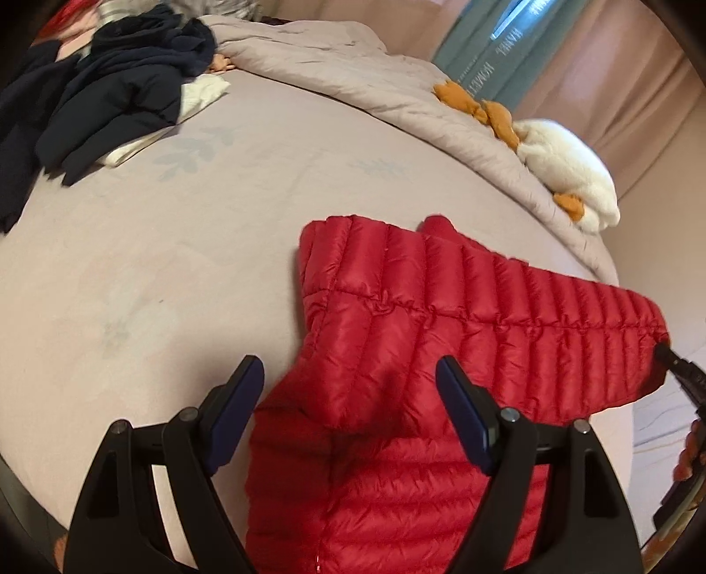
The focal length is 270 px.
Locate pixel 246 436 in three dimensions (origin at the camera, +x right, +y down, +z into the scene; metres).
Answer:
(-0.079, 0.108, 0.167)

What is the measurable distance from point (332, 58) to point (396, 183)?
1.641 ft

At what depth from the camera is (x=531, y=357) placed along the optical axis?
7.78 inches

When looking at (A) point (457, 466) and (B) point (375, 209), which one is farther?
(B) point (375, 209)

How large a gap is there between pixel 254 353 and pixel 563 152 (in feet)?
2.993

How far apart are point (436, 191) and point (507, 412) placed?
1.420 ft

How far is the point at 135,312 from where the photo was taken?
0.176 metres

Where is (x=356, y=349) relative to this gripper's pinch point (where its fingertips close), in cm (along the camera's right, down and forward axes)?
(0.2, 0.4, 4.1)

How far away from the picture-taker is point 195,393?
0.168 meters

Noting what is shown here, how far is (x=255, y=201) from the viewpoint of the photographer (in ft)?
0.929

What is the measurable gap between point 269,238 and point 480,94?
1.308 m

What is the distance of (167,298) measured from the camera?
194mm

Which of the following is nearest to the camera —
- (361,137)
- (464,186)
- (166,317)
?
(166,317)

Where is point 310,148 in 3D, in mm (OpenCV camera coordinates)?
(-66, -215, 372)

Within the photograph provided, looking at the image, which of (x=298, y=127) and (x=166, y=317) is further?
(x=298, y=127)

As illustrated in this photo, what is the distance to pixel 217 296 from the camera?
21.5 cm

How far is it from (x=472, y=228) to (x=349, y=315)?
0.342 meters

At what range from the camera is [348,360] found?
167 mm

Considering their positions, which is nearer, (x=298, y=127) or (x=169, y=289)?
(x=169, y=289)

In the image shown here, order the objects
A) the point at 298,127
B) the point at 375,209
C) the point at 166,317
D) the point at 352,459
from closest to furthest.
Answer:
the point at 352,459 < the point at 166,317 < the point at 375,209 < the point at 298,127

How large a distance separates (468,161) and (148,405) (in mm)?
708

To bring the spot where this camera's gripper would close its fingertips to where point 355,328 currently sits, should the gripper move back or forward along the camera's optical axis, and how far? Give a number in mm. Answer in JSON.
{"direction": "forward", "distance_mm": 46}

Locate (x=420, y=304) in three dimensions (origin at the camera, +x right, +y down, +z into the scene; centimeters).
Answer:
(4.9, 1.1, 19.4)

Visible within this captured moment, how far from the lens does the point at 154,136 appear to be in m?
0.264

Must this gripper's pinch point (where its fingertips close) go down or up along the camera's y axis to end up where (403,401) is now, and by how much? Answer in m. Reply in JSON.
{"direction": "down", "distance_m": 0.037}

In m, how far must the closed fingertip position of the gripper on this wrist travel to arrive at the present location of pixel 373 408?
0.048

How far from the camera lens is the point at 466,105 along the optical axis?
27.34 inches
